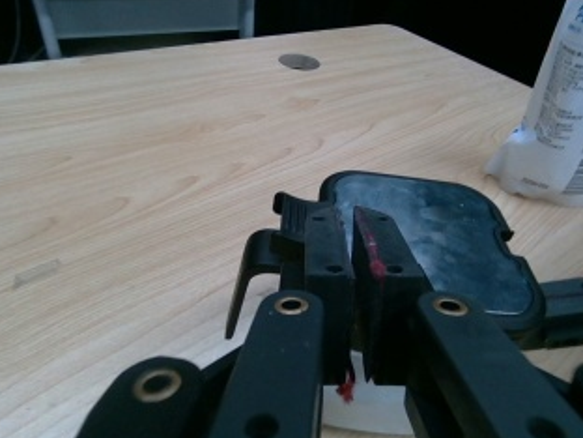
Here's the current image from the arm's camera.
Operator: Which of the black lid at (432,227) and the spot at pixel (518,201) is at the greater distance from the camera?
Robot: The spot at pixel (518,201).
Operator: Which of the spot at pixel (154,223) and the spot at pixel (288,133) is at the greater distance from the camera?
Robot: The spot at pixel (288,133).
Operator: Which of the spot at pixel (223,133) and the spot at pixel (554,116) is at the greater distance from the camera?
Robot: The spot at pixel (223,133).
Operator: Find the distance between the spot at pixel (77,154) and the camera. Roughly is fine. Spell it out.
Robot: Twelve inches.
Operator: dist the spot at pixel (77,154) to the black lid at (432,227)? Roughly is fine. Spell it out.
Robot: Ten inches.
